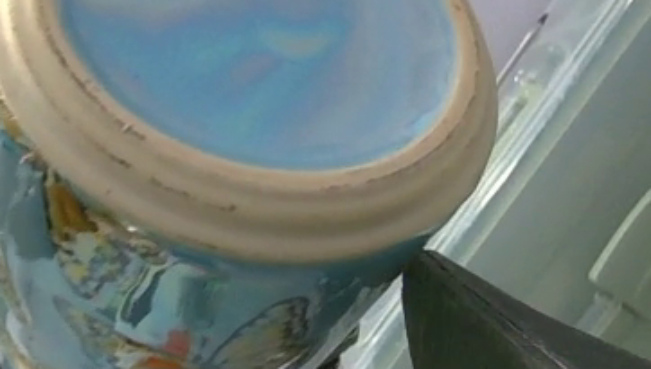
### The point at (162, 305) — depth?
about 114 mm

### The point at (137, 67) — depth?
about 108 mm

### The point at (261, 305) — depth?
about 114 mm

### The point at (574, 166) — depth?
about 538 mm

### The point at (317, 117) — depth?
about 114 mm

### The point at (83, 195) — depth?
about 99 mm

